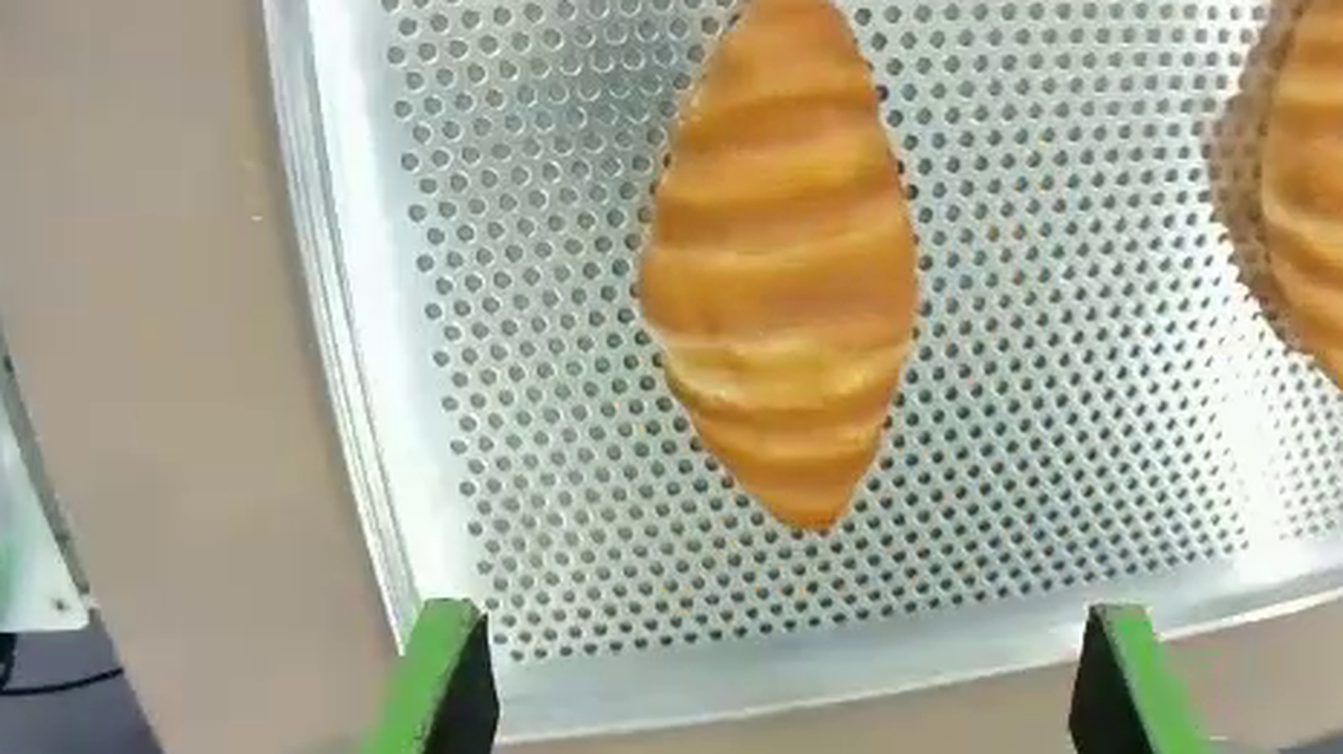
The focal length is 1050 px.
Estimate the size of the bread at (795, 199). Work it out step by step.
Real span ≈ 12.2 cm
Opposite edges: (742, 479), (832, 8)
Span in the image = √((832 − 742)² + (479 − 8)²) = 480 px
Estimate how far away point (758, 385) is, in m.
0.252
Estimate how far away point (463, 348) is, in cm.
28.2
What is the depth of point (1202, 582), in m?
0.357
